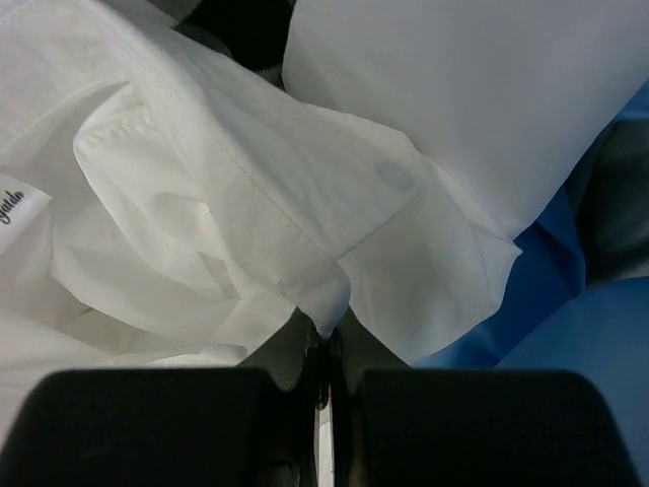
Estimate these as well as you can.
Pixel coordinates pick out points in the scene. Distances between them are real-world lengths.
Query: I'd like to know the distance between point (355, 358) and point (497, 359). Roughly is fine. Tell me briefly.
Result: distance from point (355, 358) to point (497, 359) is roughly 11 cm
Query: I'd like to know the distance between point (452, 326) and point (538, 297). Roughly is fine. Tell me briefly.
Result: distance from point (452, 326) to point (538, 297) is roughly 5 cm
Query: I'd like to know the distance between point (588, 325) and point (150, 232). Roughly is fine. Tell me briefly.
Result: distance from point (588, 325) to point (150, 232) is roughly 18 cm
Query: How far is point (355, 358) from where the picture was taken? Roughly is fine. Use a full sentence.
Result: In this image, the depth of point (355, 358) is roughly 8 cm.
